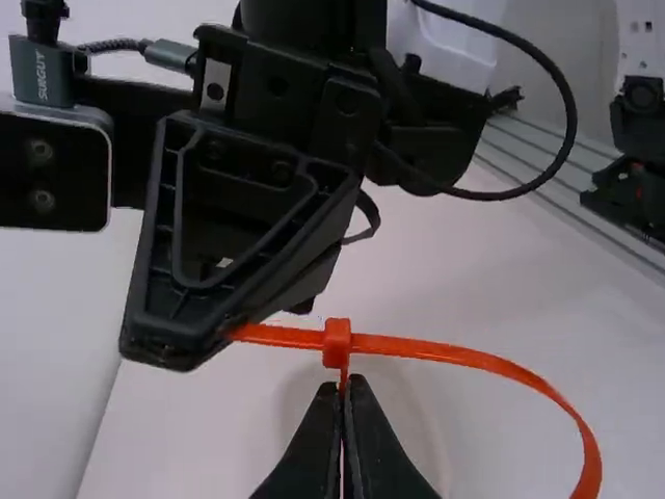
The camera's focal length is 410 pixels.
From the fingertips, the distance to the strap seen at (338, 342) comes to 2 centimeters.
